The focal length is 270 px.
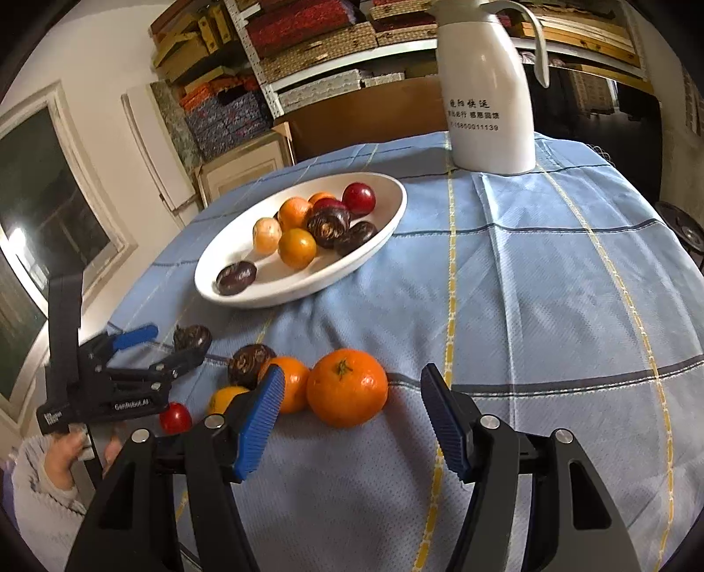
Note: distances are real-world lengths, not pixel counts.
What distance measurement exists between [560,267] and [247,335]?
0.281m

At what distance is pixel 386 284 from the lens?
0.742ft

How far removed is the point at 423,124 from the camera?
0.934 metres

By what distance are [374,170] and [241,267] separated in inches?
12.14

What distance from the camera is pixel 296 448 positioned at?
0.479 ft

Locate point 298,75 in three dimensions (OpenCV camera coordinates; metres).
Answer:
(-0.249, -0.999, 0.880)

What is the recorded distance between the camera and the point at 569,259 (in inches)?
7.08

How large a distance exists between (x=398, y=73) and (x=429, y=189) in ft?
3.227

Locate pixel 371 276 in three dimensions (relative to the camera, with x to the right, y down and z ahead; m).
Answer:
(0.015, -0.021, 0.239)

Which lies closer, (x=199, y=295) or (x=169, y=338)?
(x=169, y=338)

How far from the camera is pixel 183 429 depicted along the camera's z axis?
15.6 cm

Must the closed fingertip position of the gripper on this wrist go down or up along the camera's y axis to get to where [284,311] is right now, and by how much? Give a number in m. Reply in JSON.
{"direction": "up", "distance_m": 0.026}

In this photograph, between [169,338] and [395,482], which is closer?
[395,482]

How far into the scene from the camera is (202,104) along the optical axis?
106.5 centimetres

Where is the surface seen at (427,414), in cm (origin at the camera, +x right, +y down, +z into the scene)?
(4.0, 6.4, 13.8)

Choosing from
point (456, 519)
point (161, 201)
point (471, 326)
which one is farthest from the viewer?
point (161, 201)

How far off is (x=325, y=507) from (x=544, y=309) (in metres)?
0.190

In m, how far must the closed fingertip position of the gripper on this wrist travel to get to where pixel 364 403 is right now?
0.016

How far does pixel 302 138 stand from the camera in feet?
3.574

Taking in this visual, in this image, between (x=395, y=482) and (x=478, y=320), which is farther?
(x=478, y=320)

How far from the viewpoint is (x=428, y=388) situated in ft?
0.352

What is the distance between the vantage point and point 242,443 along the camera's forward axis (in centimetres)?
6.9

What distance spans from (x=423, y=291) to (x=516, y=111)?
0.964ft

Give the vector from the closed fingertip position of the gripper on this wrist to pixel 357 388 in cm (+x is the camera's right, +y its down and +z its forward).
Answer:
(0.0, 0.8, 0.2)

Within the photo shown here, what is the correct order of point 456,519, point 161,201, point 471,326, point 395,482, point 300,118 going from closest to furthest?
point 456,519
point 395,482
point 471,326
point 300,118
point 161,201

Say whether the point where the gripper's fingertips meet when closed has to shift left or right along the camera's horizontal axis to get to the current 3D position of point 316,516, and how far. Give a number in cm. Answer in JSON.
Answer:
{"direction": "left", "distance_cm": 2.2}

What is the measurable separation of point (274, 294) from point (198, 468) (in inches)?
6.07
